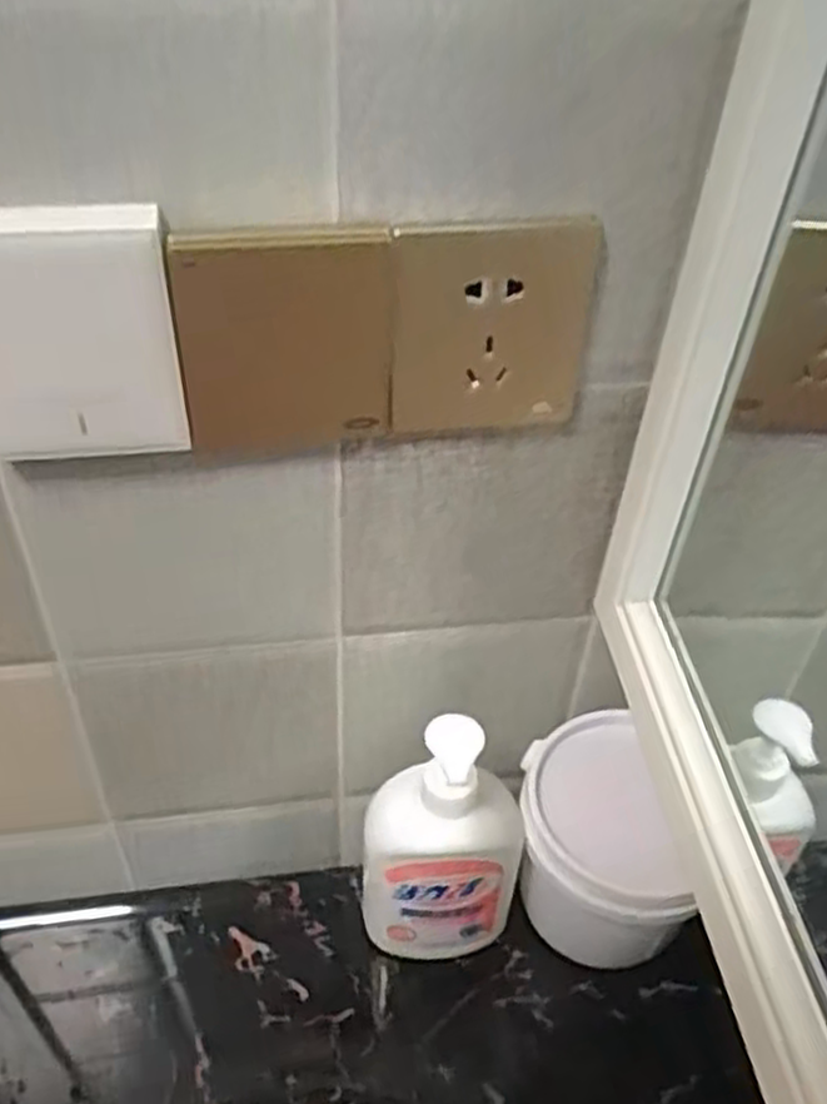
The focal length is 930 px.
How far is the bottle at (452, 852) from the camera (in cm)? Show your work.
Endpoints: (449, 712), (438, 961)
Actual size ≈ 14.5 cm
Size in pixels = √((449 - 438)² + (961 - 712)²) = 249 px
Distance from the camera = focal length × actual size / size in pixels = 930 × 14.5 / 249 = 54.2 cm
